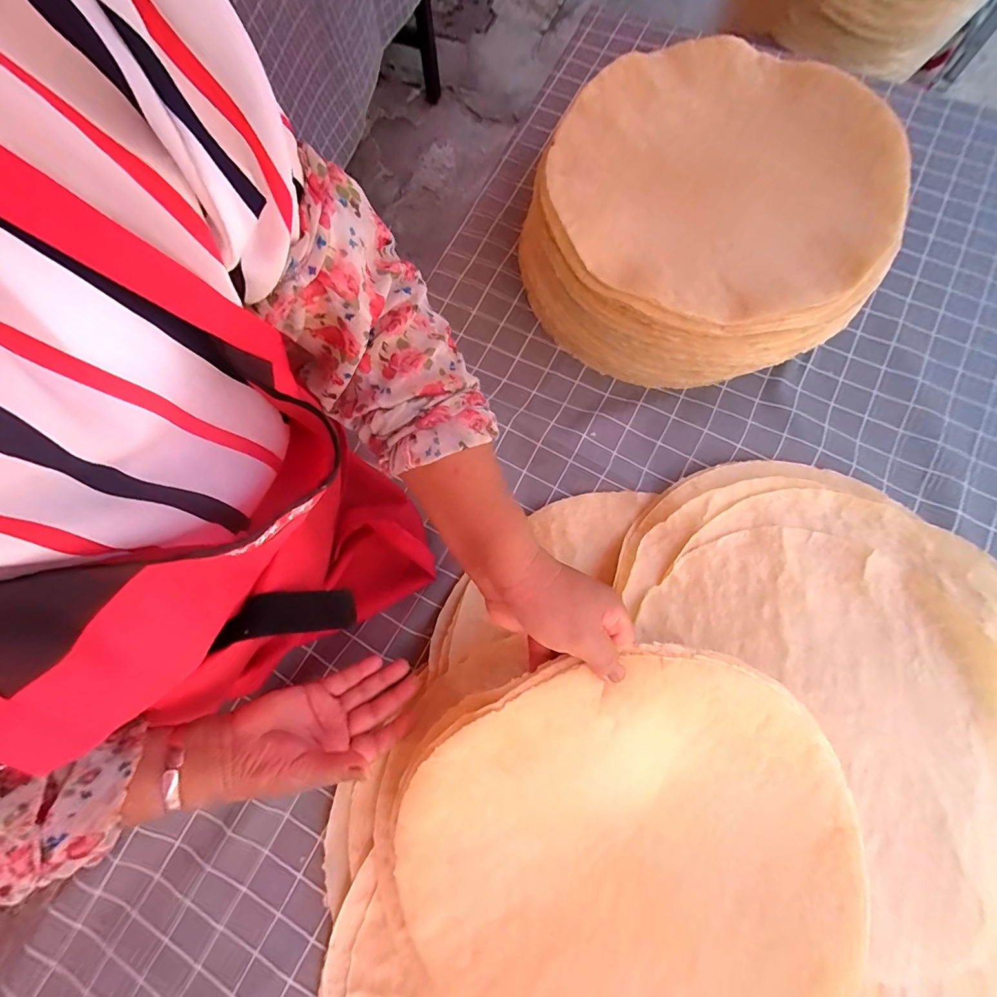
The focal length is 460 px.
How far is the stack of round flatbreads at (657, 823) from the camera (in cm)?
36.2
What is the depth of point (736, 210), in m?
0.461
